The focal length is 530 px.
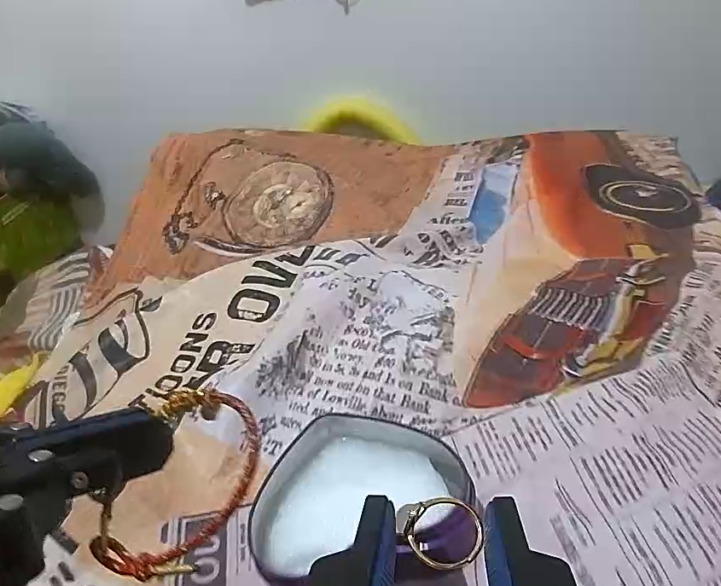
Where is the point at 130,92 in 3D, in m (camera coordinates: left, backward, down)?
(0.706, -1.425, -0.630)

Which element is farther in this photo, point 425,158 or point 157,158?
point 425,158

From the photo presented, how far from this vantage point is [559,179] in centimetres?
59.2

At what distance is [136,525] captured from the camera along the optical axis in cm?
24.4

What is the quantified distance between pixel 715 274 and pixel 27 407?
1.883 ft

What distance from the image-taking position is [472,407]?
0.290 meters

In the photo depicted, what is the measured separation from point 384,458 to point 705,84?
1387 mm

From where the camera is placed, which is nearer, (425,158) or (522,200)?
(522,200)

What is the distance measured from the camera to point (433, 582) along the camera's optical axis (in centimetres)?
19.6

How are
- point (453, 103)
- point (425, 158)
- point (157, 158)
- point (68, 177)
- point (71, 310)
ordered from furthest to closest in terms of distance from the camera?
1. point (68, 177)
2. point (453, 103)
3. point (71, 310)
4. point (425, 158)
5. point (157, 158)

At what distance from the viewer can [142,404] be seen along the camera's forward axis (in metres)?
0.333

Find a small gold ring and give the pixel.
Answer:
(443, 533)

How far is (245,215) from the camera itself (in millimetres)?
599

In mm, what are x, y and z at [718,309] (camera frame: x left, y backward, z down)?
(-259, -323, 2)

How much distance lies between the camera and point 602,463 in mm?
220

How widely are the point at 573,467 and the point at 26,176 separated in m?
1.730

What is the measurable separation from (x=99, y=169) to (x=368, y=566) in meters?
1.795

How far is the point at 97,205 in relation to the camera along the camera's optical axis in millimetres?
1654
